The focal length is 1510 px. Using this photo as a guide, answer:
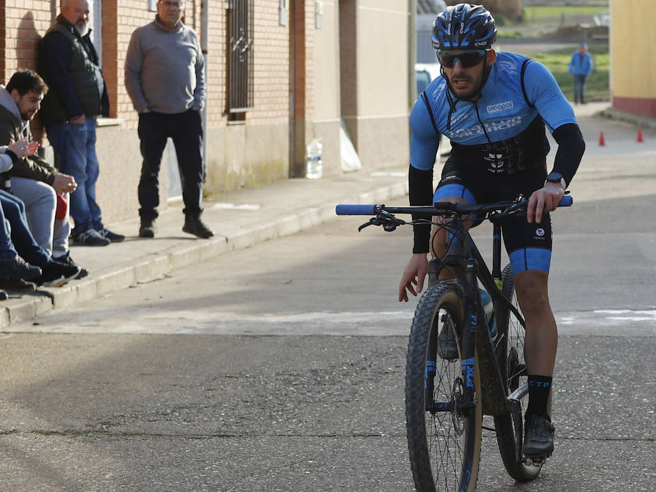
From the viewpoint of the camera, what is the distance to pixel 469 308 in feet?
16.1

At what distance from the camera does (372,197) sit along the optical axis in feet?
61.1

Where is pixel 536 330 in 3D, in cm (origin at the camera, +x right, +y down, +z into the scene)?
(75, 30, 540)

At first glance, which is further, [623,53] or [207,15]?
[623,53]

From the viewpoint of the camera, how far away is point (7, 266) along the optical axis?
963 cm

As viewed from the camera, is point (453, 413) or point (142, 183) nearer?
point (453, 413)

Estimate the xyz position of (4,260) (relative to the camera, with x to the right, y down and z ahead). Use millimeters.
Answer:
(-2074, 92, 9622)

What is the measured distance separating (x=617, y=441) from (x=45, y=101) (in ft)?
23.8

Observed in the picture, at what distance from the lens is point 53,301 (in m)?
9.85

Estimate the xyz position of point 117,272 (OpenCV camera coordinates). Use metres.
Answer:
(-1.53, 0.20, 10.95)

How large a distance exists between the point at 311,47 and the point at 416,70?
735 centimetres

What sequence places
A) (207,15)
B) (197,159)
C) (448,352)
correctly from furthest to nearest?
1. (207,15)
2. (197,159)
3. (448,352)

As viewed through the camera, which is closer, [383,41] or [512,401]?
[512,401]

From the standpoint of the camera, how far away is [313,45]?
21.0m

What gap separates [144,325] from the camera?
9235 millimetres

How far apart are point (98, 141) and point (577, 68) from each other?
35.7 metres

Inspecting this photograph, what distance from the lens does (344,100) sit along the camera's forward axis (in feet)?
76.2

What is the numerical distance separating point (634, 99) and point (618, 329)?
3355 cm

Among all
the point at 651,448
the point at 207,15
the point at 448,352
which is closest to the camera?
the point at 448,352

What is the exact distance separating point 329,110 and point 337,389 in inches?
586

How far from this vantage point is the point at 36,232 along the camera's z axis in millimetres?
10459

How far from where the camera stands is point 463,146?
536 centimetres

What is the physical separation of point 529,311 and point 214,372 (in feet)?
8.74
